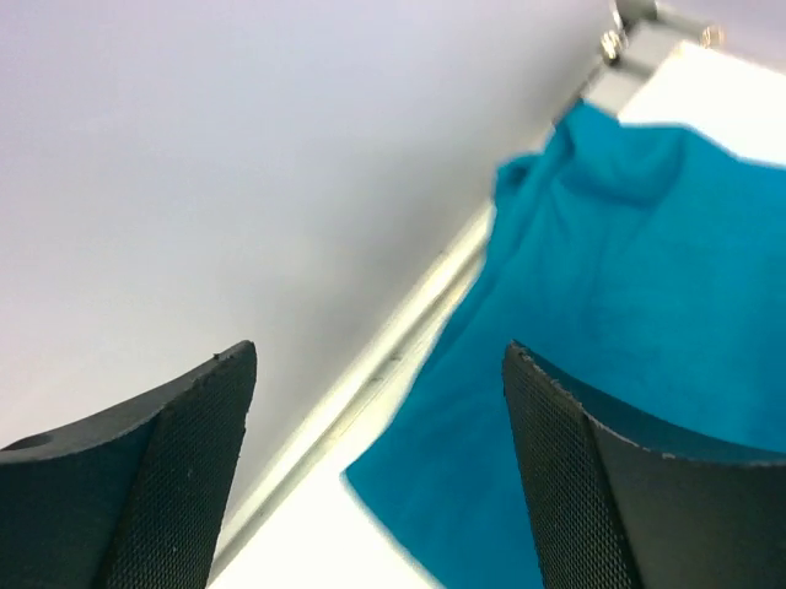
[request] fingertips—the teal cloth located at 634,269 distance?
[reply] ~5.1 inches.
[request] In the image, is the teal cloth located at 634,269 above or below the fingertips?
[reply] Above.
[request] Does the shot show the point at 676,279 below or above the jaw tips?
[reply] Above.
